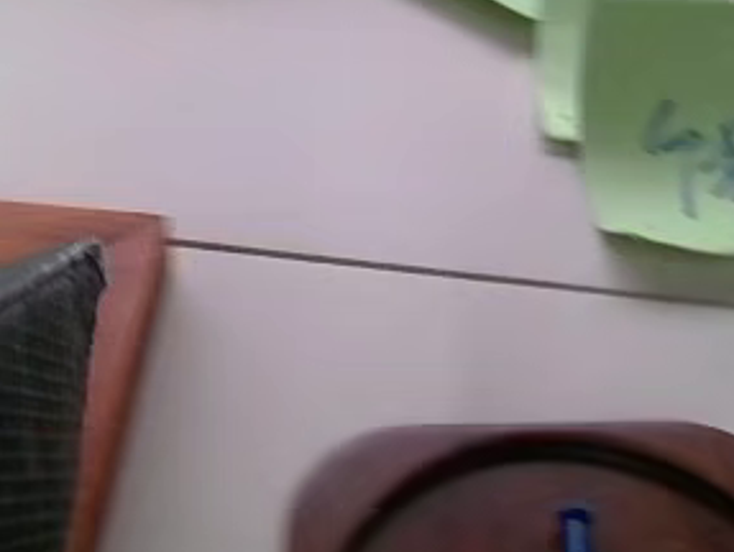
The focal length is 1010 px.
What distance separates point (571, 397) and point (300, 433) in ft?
0.18

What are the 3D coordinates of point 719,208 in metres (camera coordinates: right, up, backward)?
(0.084, 0.016, -0.243)

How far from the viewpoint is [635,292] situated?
0.745 ft

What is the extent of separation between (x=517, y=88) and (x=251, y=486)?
143mm

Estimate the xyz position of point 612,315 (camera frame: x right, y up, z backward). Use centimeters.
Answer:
(5.3, -0.8, -22.1)

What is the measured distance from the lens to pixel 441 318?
215 mm

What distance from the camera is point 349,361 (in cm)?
20.4

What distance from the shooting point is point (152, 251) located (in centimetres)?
19.9

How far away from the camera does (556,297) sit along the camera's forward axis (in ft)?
0.73

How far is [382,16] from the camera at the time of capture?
0.29m

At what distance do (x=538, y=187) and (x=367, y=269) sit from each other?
0.05 m

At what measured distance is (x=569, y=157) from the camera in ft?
0.84

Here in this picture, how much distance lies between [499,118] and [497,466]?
0.11 m

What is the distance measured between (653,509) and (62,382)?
12.6cm

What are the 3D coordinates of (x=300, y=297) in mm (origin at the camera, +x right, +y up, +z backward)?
(-14, -4, -213)

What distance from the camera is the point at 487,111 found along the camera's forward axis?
0.27 m

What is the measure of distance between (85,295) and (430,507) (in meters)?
0.10

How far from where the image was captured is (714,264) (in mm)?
236
